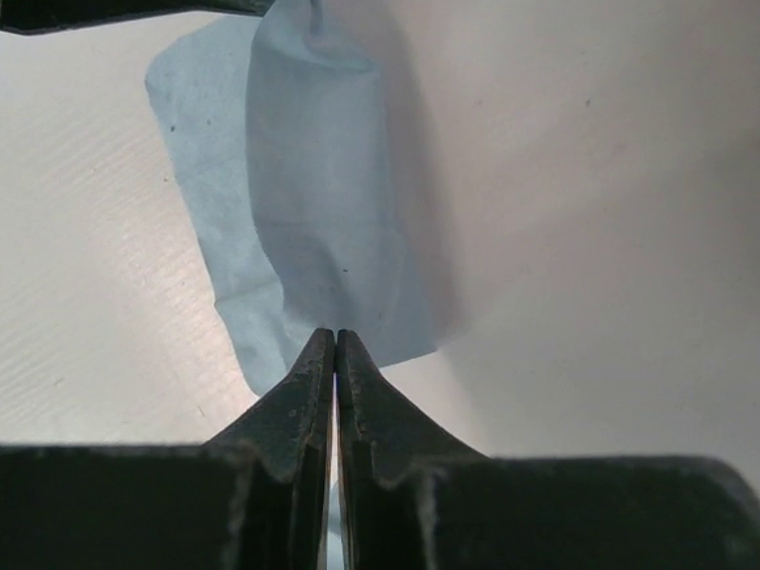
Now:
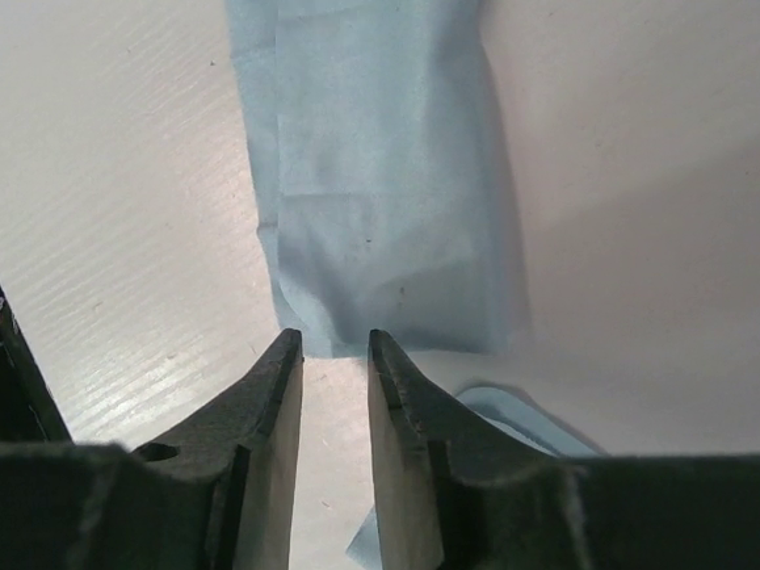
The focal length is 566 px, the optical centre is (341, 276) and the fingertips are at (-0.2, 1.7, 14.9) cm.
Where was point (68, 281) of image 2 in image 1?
[31, 361]
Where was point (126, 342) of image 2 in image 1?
[85, 412]
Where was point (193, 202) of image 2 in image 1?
[149, 289]
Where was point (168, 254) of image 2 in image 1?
[126, 333]
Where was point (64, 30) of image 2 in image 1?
[36, 152]
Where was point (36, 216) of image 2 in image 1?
[2, 305]
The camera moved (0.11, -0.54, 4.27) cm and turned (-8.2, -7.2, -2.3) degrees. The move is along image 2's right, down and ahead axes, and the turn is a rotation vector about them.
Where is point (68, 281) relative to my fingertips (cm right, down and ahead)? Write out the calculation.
Same point in image 1: (31, 361)
Lens distortion: small
With the camera's turn undone = (31, 361) rotated by (8.2, 7.2, 2.3) degrees = (119, 267)
Parallax in x = 119 - 68 = 51 px
Pixels from centre = 119 - 341 = -222 px
Depth = (focal length * move right - pixels from centre * move ahead) / parallax = (566 * 0.11 - (-222) * 4.27) / 51 = (62.26 - (-947.94)) / 51 = 1010.2 / 51 = 19.8 cm
Right of the camera = (x - centre x) * depth / focal length = (68 - 341) * 19.8 / 566 = -9.6 cm
Down from the camera = (y - centre y) * depth / focal length = (281 - 276) * 19.8 / 566 = 0.2 cm
From the fingertips = (right, down, depth) - fingertips = (-9.6, 0.2, 19.8) - (-0.2, 1.7, 14.9) = (-9.4, -1.5, 4.9) cm
Would the fingertips close on that exact spot? no
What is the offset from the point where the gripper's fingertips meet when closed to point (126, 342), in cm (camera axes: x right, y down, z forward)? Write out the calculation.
Same point in image 1: (85, 412)
Lens distortion: small
With the camera's turn undone = (85, 412) rotated by (8.2, 7.2, 2.3) degrees = (168, 316)
Parallax in x = 168 - 126 = 42 px
Pixels from centre = 168 - 341 = -173 px
Depth = (focal length * move right - pixels from centre * move ahead) / parallax = (566 * 0.11 - (-173) * 4.27) / 42 = (62.26 - (-738.71)) / 42 = 800.97 / 42 = 19.1 cm
Right of the camera = (x - centre x) * depth / focal length = (126 - 341) * 19.1 / 566 = -7.3 cm
Down from the camera = (y - centre y) * depth / focal length = (342 - 276) * 19.1 / 566 = 2.2 cm
From the fingertips = (right, down, depth) - fingertips = (-7.3, 2.2, 19.1) - (-0.2, 1.7, 14.9) = (-7.1, 0.5, 4.2) cm
Would the fingertips close on that exact spot? no
